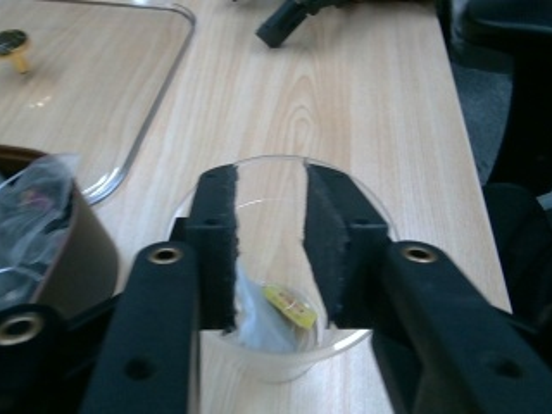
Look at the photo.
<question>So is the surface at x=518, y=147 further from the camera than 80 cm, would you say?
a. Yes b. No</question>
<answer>b. No</answer>
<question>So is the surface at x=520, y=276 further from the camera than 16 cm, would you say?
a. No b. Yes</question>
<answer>b. Yes</answer>
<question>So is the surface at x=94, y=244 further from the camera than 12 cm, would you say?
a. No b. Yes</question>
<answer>b. Yes</answer>
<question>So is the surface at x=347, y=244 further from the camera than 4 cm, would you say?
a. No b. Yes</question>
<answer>b. Yes</answer>
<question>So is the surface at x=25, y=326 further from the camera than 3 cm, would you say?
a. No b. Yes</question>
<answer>b. Yes</answer>
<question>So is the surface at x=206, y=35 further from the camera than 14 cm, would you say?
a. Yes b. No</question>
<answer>a. Yes</answer>
